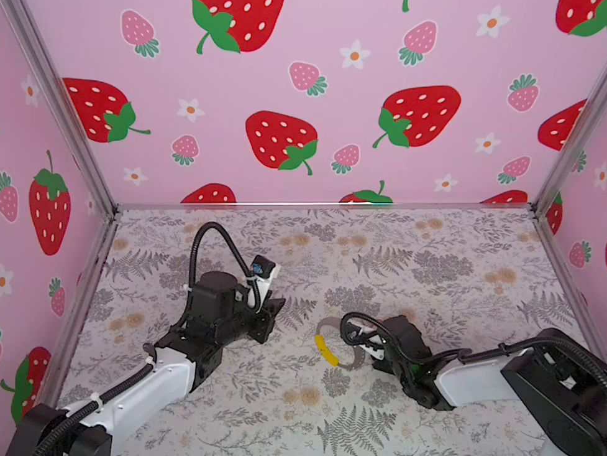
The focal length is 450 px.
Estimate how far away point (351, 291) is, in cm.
107.4
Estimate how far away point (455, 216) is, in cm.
122.1
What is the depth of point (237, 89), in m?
1.020
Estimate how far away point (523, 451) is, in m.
0.839
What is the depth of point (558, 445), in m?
0.514
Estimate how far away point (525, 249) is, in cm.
115.4
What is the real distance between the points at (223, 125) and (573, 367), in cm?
87.0
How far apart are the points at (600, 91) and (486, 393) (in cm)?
77.4
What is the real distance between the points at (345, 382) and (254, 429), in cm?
20.3
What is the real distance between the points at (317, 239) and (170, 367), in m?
0.651
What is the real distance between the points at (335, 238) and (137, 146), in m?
0.544
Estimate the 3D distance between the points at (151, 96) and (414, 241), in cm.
72.4
